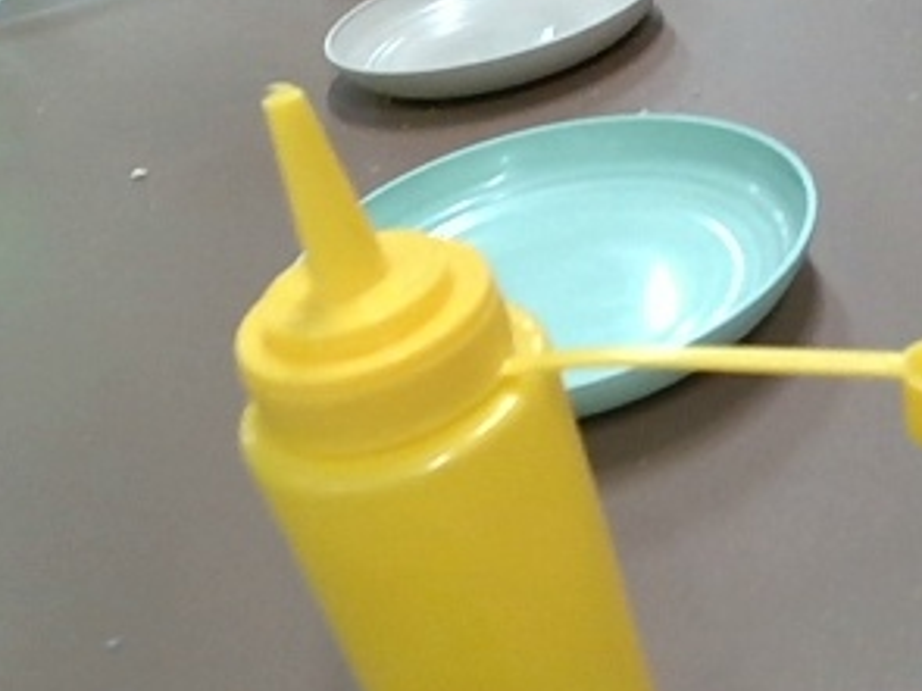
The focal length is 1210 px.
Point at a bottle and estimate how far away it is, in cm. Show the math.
Position in the image: (467, 636)
Opposite edges: (319, 602), (590, 466)
Span in pixels = sqrt((590 - 319)^2 + (602 - 466)^2) = 303 px
Actual span: about 4.5 cm
Distance from the camera = focal length * actual span / span in pixels = 1210 * 4.5 / 303 = 18.0 cm
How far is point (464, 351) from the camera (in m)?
0.162
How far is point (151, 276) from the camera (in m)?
0.547
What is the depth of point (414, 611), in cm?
17.5
